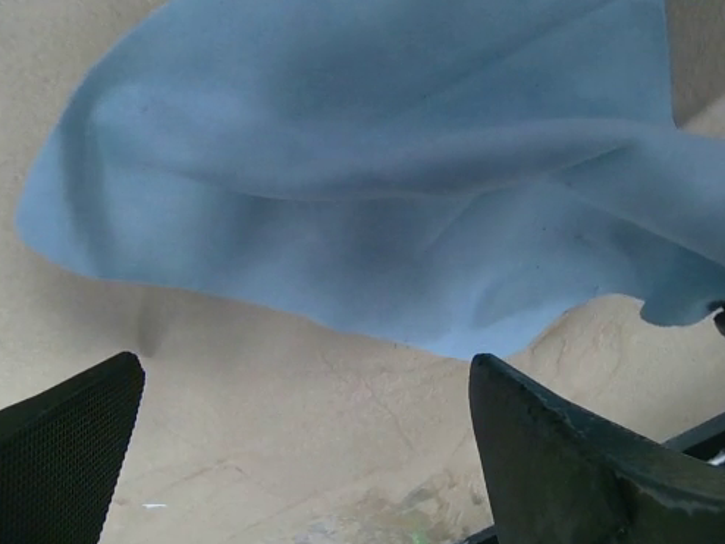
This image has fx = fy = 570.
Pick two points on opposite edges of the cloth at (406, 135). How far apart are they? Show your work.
True size ≈ 11.6 cm
Endpoints: (50, 135), (699, 135)
Apparent size = 699 - 50 = 649 px
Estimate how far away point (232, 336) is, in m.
0.15
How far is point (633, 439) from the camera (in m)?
0.09
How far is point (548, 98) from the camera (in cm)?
11.4
